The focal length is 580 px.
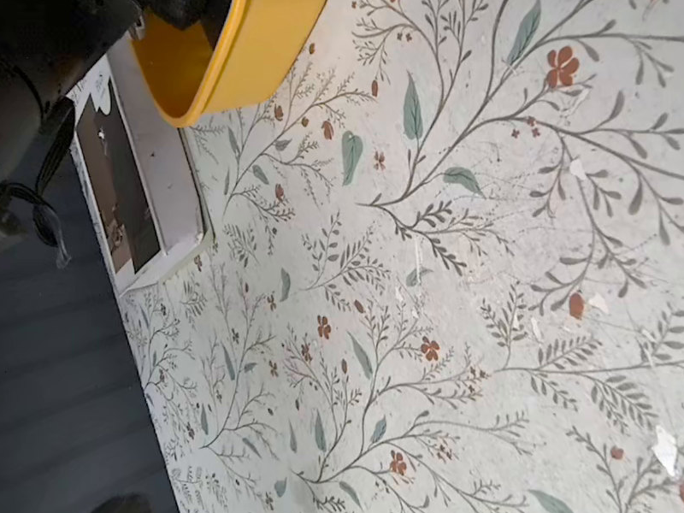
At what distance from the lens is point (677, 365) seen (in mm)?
210

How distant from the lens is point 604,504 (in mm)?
254

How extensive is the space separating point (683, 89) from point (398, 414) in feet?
0.808

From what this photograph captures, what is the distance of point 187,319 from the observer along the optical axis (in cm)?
62.1

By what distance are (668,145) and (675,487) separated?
0.425 ft

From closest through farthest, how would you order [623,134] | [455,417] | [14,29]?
[623,134]
[14,29]
[455,417]

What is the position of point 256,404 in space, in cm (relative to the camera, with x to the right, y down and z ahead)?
(-6.9, 11.7, 53.2)

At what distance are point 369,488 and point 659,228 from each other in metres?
0.279

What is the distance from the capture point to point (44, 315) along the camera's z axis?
2.669 ft

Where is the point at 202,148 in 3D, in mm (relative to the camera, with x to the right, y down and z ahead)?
(-115, -89, 510)

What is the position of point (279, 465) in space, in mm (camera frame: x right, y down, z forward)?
(-48, 163, 522)

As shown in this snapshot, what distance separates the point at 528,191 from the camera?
9.77 inches

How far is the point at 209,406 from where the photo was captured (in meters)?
0.621

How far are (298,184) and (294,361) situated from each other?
13.4cm

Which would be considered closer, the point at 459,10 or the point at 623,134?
the point at 623,134

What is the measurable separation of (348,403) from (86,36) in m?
0.261

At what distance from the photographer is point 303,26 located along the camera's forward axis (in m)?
0.331

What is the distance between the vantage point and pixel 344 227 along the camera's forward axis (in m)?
0.369

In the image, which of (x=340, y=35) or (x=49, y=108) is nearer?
(x=49, y=108)

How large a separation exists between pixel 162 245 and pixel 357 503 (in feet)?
0.809

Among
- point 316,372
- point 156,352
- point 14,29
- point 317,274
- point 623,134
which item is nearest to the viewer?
point 623,134

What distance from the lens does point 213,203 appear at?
0.518 m

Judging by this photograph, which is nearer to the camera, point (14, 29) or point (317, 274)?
point (14, 29)
